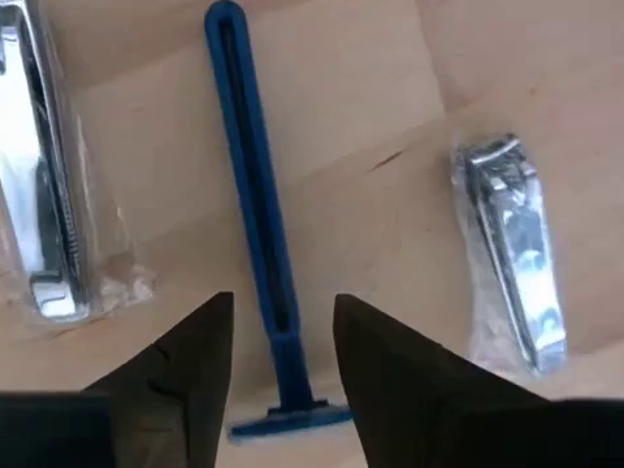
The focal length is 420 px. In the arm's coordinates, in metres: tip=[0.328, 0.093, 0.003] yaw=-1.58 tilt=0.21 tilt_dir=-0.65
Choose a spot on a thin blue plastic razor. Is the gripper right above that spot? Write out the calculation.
Thin blue plastic razor: at (259, 222)
Where the gripper would land: (287, 299)
Offset right in the picture ≈ -0.008 m
Offset up in the picture ≈ 0.021 m
Picture right, in the arm's axes = (cos(yaw), sin(yaw)) = (cos(-1.58), sin(-1.58)) = (-0.009, -1.000)
Picture up, in the arm's axes = (-sin(yaw), cos(yaw)) = (1.000, -0.009)
Move = offset right · picture right + offset up · picture up = -0.008 · (-0.009, -1.000) + 0.021 · (1.000, -0.009) = (0.021, 0.008) m
Goal = tip + move = (0.328, 0.093) + (0.021, 0.008) = (0.349, 0.101) m
Length of the move = √(0.021² + 0.008²) = 0.022 m
Lined up (within 0.02 m)? 0.022 ≥ 0.02, so no
